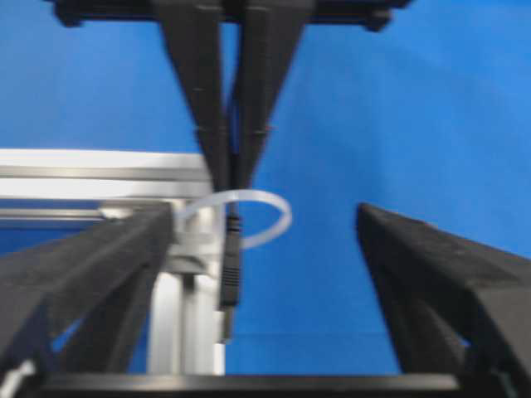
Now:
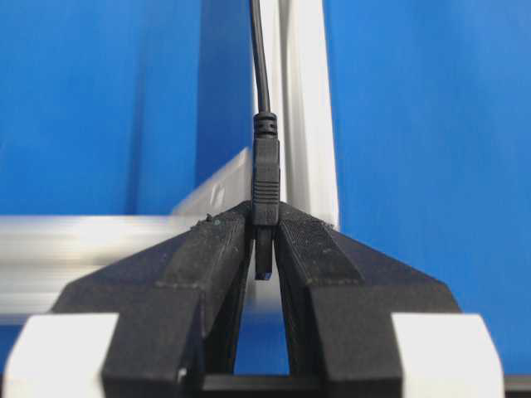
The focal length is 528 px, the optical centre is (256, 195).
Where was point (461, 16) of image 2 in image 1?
out of view
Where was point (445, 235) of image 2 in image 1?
out of view
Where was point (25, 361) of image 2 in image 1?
out of view
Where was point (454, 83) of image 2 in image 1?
out of view
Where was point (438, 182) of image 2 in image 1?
out of view
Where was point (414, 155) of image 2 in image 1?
out of view
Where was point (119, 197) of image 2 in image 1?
out of view
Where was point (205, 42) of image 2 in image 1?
out of view
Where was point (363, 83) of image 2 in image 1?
out of view
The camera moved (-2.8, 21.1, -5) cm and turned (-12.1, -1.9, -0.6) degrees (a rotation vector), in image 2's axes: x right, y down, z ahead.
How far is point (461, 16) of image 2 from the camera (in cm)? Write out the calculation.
Same point in image 1: out of view, so can't triangulate
Depth ~ 26.4 cm
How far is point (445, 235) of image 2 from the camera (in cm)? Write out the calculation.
Same point in image 1: out of view, so can't triangulate
Depth ~ 21.5 cm
